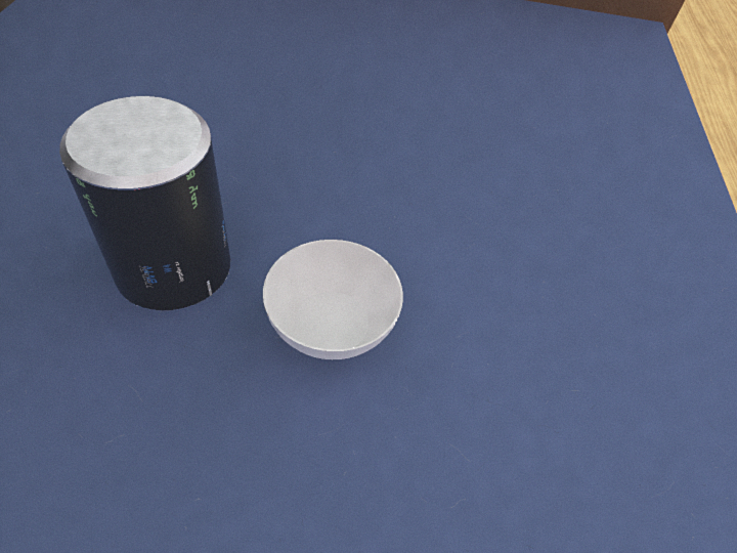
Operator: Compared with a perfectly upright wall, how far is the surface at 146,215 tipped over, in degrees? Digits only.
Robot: 0
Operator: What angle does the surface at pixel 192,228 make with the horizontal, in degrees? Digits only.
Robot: 90
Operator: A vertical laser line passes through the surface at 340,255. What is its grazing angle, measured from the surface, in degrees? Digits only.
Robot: 20
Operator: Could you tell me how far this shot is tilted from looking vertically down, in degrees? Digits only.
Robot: 39
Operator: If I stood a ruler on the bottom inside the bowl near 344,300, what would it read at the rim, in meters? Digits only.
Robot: 0.031
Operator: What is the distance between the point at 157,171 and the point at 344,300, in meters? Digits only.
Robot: 0.140
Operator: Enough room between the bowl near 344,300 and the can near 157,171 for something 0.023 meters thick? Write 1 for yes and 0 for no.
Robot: 1
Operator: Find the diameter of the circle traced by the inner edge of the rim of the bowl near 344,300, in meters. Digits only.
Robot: 0.079
